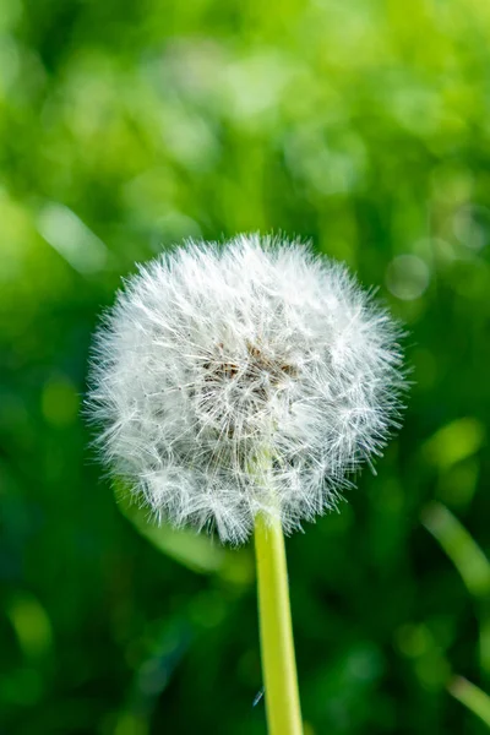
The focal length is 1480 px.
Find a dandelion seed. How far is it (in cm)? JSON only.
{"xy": [243, 385], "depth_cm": 21.3}
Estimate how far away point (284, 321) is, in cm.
22.4
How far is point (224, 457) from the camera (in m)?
0.21
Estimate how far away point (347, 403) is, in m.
0.23
